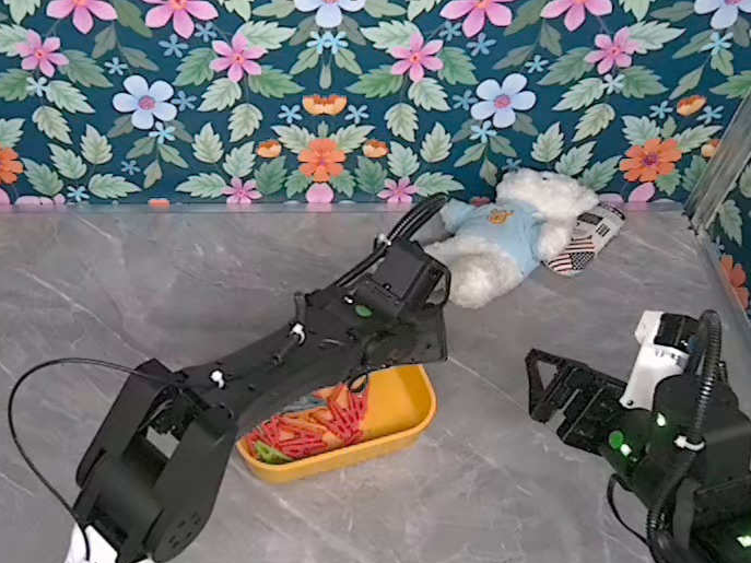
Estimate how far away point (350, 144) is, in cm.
117.7
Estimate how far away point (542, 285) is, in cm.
113.5
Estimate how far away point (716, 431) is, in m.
0.566
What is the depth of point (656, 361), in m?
0.691
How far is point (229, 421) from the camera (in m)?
0.588
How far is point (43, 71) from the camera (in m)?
1.079
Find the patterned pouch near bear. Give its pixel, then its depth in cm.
(594, 227), 115.9 cm
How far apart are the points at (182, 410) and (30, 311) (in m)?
0.582
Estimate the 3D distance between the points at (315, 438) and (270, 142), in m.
0.449
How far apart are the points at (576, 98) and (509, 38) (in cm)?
15.0
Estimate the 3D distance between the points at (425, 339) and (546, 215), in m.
0.336
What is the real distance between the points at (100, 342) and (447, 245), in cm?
49.3
